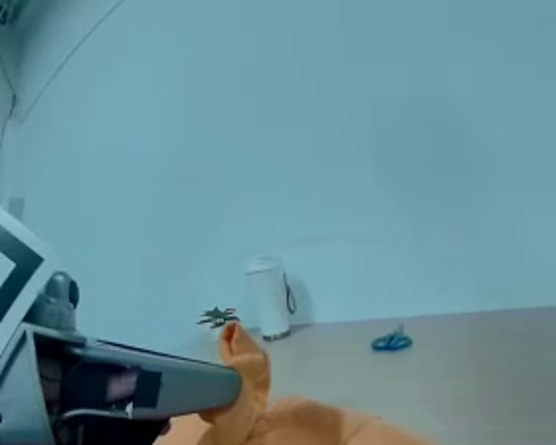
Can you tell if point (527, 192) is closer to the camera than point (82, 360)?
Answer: no
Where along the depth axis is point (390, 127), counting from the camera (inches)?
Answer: Close to 25.6 inches.
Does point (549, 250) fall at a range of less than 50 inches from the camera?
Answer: yes
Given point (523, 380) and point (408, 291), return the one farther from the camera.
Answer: The farther one is point (408, 291).
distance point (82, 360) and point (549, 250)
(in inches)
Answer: 28.7 inches
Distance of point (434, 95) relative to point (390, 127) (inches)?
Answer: Estimated: 4.6 inches.
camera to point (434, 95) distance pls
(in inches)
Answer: 23.8 inches.
